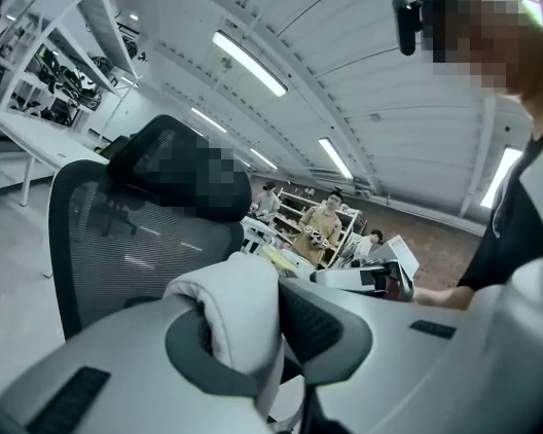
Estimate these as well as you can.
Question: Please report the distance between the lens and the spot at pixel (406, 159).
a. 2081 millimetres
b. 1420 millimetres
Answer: a

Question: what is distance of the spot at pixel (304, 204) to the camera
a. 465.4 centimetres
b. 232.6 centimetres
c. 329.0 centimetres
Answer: a

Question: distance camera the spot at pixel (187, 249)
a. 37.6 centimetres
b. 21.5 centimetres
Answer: a

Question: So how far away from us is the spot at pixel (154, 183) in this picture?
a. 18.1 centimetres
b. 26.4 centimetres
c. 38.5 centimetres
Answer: b

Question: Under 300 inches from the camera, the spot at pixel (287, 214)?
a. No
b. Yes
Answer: b

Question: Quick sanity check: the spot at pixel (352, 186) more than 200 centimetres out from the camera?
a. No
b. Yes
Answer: b

